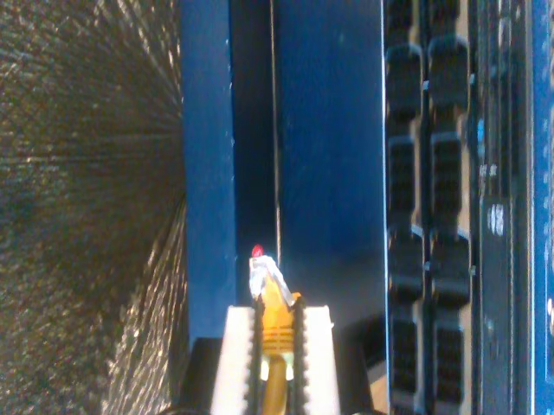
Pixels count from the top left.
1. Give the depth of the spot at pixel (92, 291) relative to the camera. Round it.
The spot at pixel (92, 291) sits about 28 centimetres away.
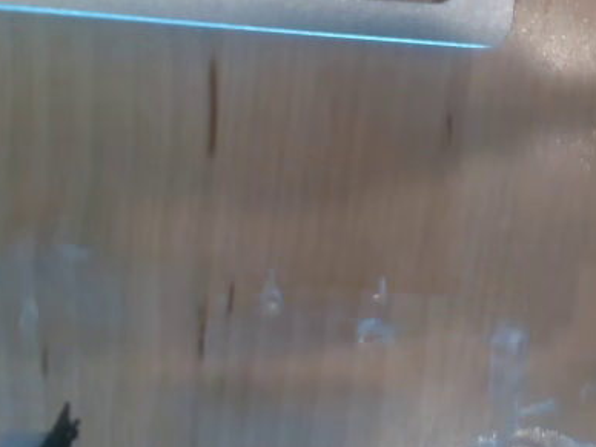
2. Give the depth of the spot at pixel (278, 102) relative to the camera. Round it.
The spot at pixel (278, 102) sits about 17 centimetres away.
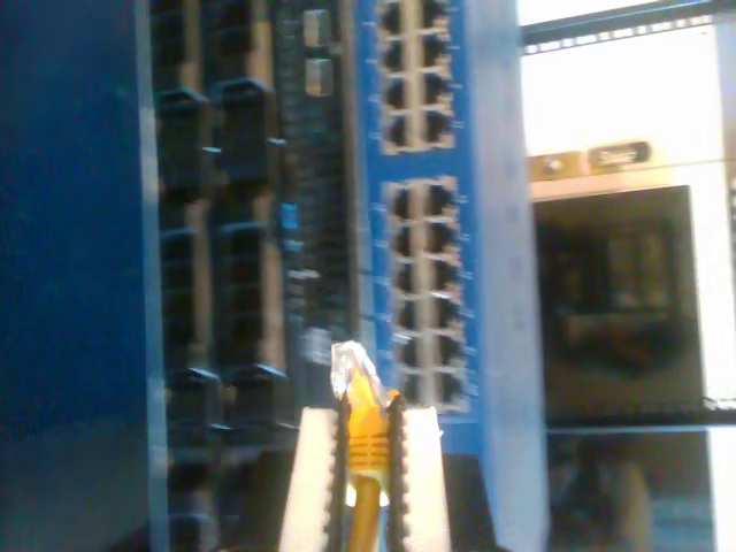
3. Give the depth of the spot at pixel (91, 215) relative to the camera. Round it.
The spot at pixel (91, 215) sits about 31 centimetres away.
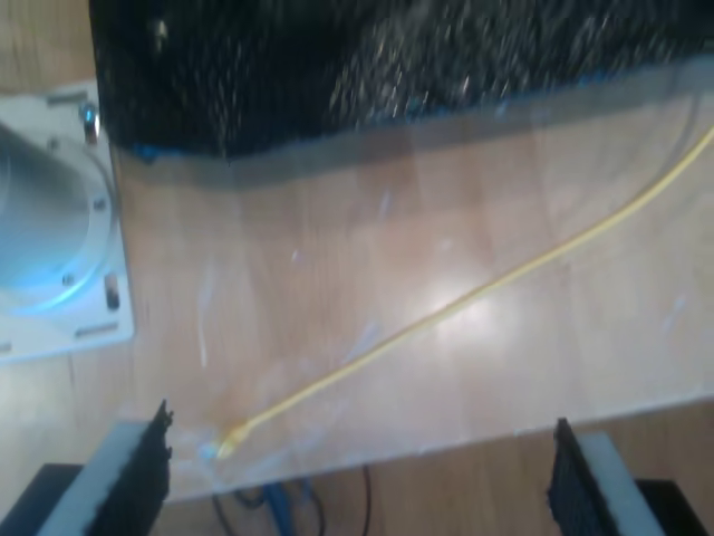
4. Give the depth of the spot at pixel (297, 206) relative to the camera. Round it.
The spot at pixel (297, 206) sits about 49 centimetres away.
